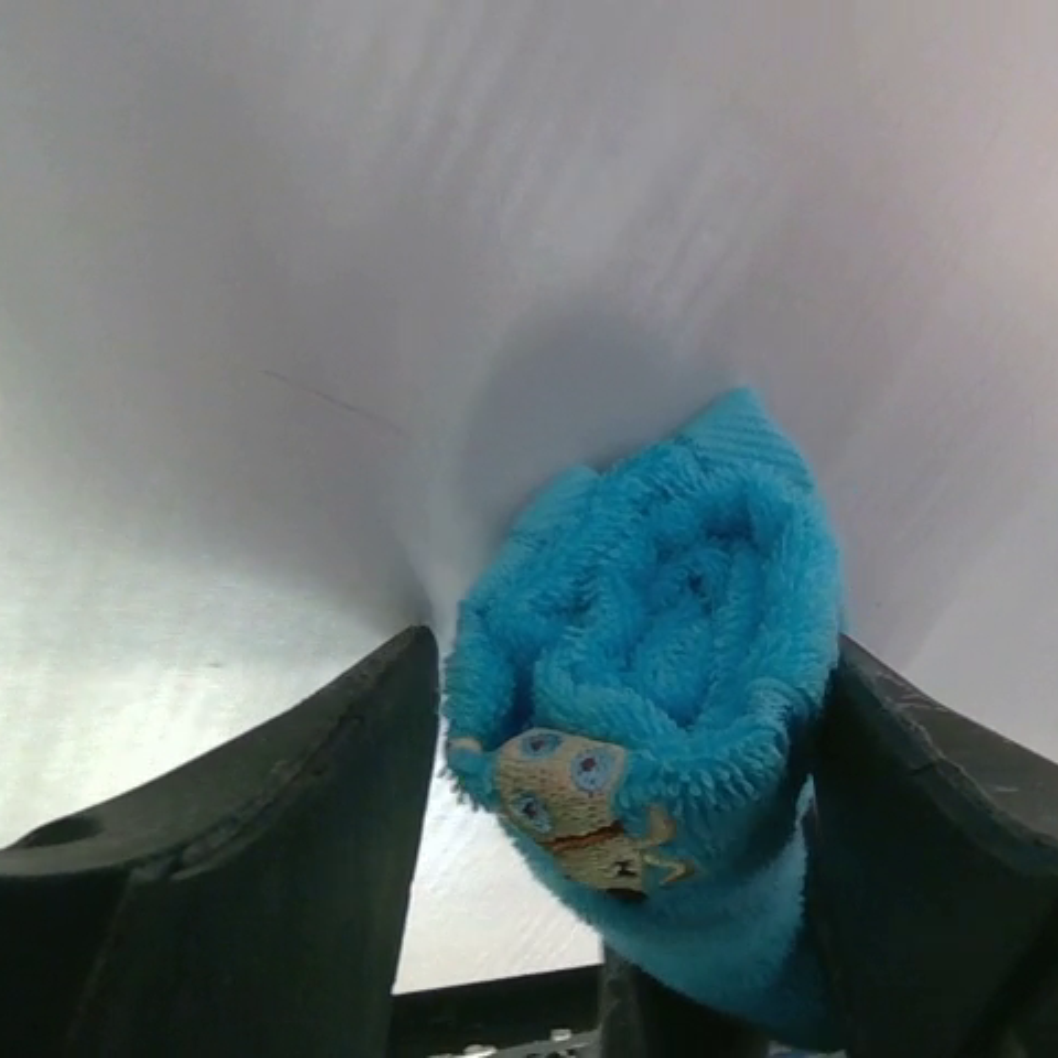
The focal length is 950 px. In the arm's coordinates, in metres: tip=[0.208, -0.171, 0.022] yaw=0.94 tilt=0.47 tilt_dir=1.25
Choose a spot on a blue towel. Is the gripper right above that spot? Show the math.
Blue towel: pixel (660, 616)
Going straight down, the gripper lands at: (618, 646)
Error right in the image ≈ 0.002 m
Error up in the image ≈ 0.018 m
Image right, in the arm's axes = (cos(yaw), sin(yaw)) = (cos(0.94), sin(0.94)) = (0.590, 0.808)
Image up, in the arm's axes = (-sin(yaw), cos(yaw)) = (-0.808, 0.590)
Move = error right × image right + error up × image up = 0.002 × (0.590, 0.808) + 0.018 × (-0.808, 0.590) = (-0.013, 0.012) m
Target = tip + move = (0.208, -0.171) + (-0.013, 0.012) = (0.195, -0.159) m
Length of the move = √((-0.013)² + 0.012²) = 0.018 m
Lined up (within 0.02 m)? 0.018 < 0.02, so yes
